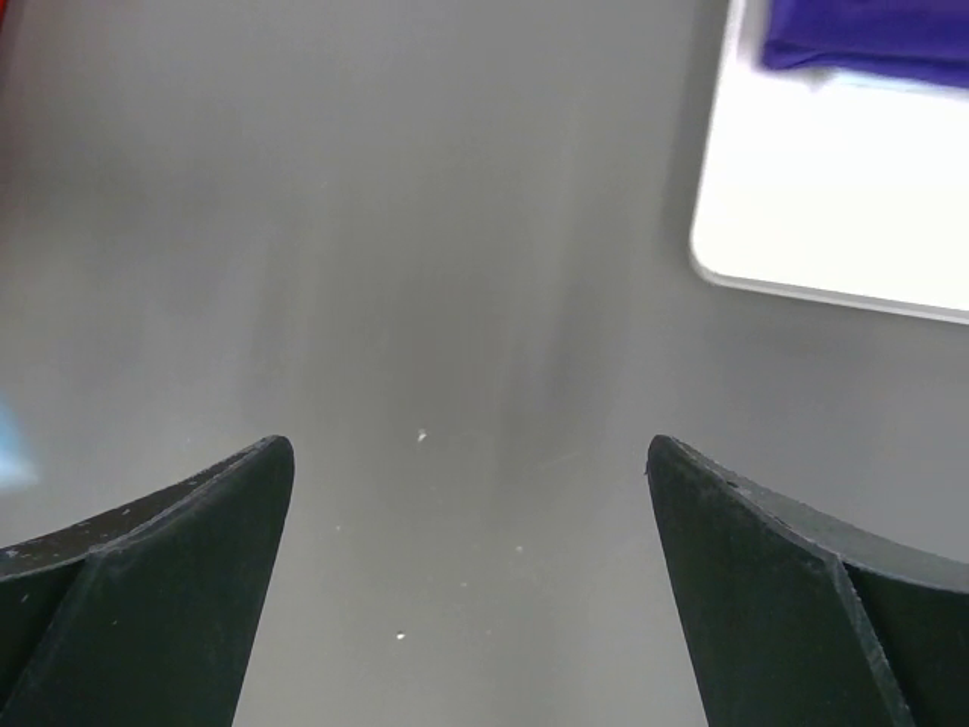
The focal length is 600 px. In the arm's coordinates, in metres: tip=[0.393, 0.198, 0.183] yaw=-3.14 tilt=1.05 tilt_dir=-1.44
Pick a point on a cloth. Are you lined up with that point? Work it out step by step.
Cloth: pixel (900, 38)
Where the gripper would land if lowered vertically: (541, 457)
Gap right in the image ≈ 0.151 m
Gap up in the image ≈ 0.164 m
Image right, in the arm's axes = (cos(yaw), sin(yaw)) = (cos(-3.14), sin(-3.14)) = (-1.000, -0.002)
Image up, in the arm's axes = (-sin(yaw), cos(yaw)) = (0.002, -1.000)
Move = gap right * image right + gap up * image up = 0.151 * (-1.000, -0.002) + 0.164 * (0.002, -1.000) = (-0.151, -0.164) m
Target = tip + move = (0.393, 0.198) + (-0.151, -0.164) = (0.242, 0.034) m
Length of the move = sqrt((-0.151)^2 + (-0.164)^2) = 0.223 m
Lined up (within 0.02 m)? 0.223 >= 0.02, so no
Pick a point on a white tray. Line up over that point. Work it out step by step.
White tray: pixel (833, 200)
Where the gripper would land if lowered vertically: (541, 457)
Gap right in the image ≈ 0.137 m
Gap up in the image ≈ 0.115 m
Image right, in the arm's axes = (cos(yaw), sin(yaw)) = (cos(-3.14), sin(-3.14)) = (-1.000, -0.002)
Image up, in the arm's axes = (-sin(yaw), cos(yaw)) = (0.002, -1.000)
Move = gap right * image right + gap up * image up = 0.137 * (-1.000, -0.002) + 0.115 * (0.002, -1.000) = (-0.137, -0.115) m
Target = tip + move = (0.393, 0.198) + (-0.137, -0.115) = (0.256, 0.083) m
Length of the move = sqrt((-0.137)^2 + (-0.115)^2) = 0.179 m
Lined up to begin with (within 0.02 m)? 0.179 >= 0.02, so no
